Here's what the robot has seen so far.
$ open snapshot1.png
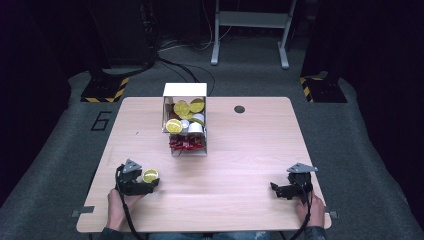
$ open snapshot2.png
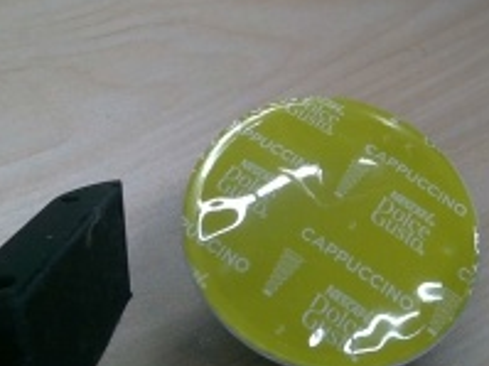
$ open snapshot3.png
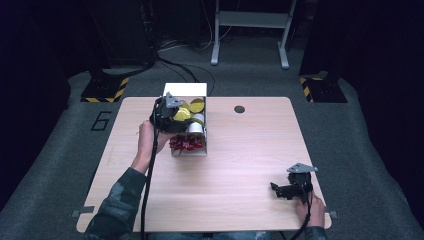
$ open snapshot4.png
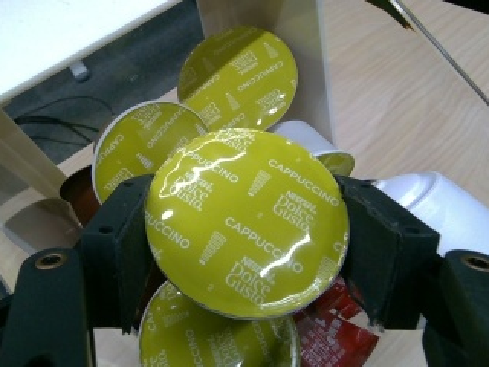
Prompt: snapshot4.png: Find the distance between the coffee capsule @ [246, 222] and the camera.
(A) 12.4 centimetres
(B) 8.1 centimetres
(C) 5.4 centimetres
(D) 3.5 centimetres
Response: B

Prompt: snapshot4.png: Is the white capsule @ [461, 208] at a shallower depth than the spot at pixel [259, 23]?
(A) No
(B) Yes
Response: B

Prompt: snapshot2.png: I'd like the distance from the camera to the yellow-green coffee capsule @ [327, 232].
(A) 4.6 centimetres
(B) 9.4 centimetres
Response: B

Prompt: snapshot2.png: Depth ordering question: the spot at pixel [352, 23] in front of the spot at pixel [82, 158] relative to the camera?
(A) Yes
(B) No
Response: B

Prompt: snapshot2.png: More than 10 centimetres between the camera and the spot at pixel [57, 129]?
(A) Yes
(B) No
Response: A

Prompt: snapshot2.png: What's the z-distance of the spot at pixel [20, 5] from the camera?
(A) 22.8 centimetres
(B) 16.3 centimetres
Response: B

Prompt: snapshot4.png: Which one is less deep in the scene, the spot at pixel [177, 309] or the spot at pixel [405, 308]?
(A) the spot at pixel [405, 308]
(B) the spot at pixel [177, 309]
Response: A

